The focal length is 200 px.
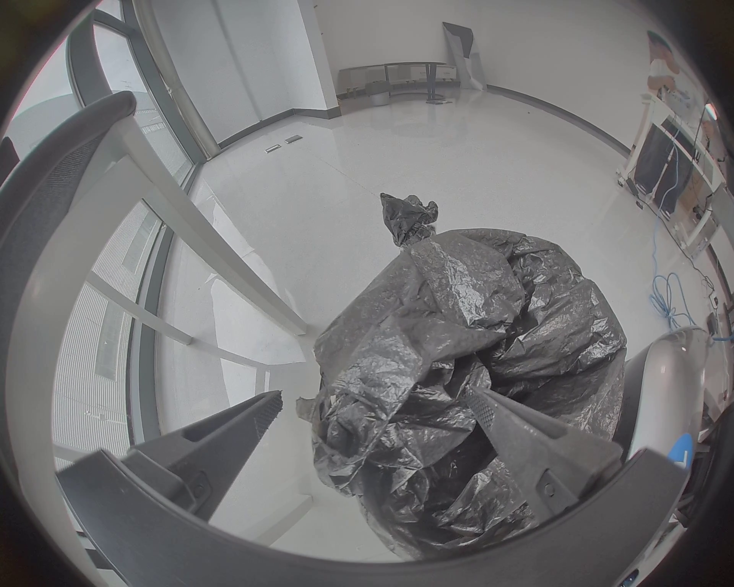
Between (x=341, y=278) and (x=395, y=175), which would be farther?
(x=395, y=175)

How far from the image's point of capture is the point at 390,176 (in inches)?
25.56

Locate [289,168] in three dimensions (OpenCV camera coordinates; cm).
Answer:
(-38.9, -63.0, 85.3)

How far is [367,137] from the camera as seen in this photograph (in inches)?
36.33

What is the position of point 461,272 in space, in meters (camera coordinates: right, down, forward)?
(0.063, -0.014, 0.123)

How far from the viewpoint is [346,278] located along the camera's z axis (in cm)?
44.8

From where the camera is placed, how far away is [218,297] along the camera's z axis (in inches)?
19.38

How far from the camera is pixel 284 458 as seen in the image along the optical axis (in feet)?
0.905

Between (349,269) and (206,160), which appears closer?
(349,269)

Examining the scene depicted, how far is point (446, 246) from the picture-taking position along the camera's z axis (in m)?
0.143

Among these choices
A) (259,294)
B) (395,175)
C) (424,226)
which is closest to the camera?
(259,294)

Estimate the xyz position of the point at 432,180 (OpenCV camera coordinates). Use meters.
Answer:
(0.226, -0.386, 0.602)

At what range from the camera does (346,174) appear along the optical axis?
702 millimetres

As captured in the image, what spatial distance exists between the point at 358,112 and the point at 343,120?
268 millimetres

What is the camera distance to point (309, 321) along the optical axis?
0.408 meters

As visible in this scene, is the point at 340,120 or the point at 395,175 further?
the point at 340,120

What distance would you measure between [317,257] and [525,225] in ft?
1.939

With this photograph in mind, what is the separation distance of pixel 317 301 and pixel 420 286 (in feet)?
1.106

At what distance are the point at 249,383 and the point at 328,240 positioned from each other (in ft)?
1.310

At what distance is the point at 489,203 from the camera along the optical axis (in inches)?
20.12

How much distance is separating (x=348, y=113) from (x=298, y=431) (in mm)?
2152

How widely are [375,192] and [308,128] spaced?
4.414ft

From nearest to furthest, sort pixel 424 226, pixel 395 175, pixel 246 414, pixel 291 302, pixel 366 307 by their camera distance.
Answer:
pixel 246 414 < pixel 366 307 < pixel 424 226 < pixel 291 302 < pixel 395 175
